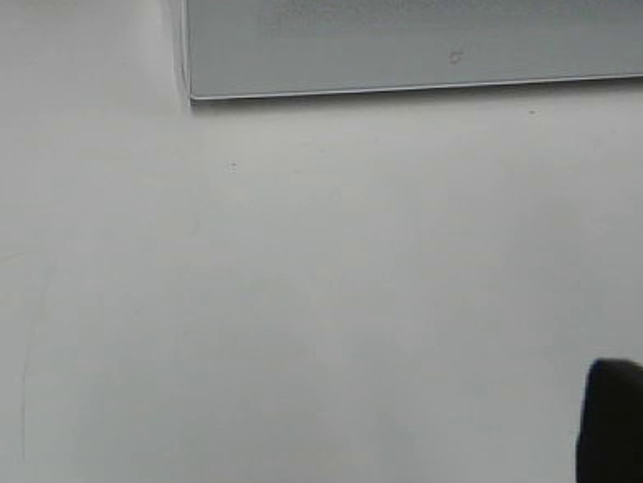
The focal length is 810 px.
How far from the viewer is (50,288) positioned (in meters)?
0.447

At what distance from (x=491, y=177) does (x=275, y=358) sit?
19.9cm

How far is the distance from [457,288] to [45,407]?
0.235 metres

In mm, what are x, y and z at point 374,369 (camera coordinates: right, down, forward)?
(28, 68, 434)

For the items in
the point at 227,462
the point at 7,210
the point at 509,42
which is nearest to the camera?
the point at 227,462

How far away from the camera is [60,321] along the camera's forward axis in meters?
0.434

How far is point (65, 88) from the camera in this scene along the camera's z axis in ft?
1.837

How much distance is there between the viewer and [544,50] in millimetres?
564

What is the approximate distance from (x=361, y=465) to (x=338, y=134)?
0.778ft

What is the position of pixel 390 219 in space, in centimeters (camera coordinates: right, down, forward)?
(4.2, -1.4, 50.6)

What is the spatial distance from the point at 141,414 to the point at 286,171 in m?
0.192

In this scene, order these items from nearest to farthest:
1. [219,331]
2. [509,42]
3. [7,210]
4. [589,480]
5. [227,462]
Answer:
[589,480]
[227,462]
[219,331]
[7,210]
[509,42]

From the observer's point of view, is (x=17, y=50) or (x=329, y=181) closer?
(x=329, y=181)

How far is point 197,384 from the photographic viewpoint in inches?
16.43

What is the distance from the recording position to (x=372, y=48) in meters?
0.534

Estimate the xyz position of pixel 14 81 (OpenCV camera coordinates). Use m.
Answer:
(-0.215, -0.112, 0.559)

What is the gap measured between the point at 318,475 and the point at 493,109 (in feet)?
0.997

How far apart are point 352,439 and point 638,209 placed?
24.9cm

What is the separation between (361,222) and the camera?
50.1 cm

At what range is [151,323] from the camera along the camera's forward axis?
1.441ft

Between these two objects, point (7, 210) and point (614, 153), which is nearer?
point (7, 210)

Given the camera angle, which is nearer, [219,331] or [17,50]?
[219,331]

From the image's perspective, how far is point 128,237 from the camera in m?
0.478
